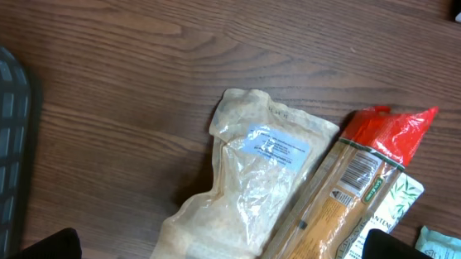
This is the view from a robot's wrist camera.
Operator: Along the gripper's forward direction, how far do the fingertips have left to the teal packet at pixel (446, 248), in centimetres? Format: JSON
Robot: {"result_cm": 17.3}
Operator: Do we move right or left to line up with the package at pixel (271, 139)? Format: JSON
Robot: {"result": "right"}
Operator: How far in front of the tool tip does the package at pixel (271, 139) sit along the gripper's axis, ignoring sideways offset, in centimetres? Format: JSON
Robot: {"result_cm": 18.9}
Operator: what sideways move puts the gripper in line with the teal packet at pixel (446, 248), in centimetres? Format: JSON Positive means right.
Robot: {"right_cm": 28.5}
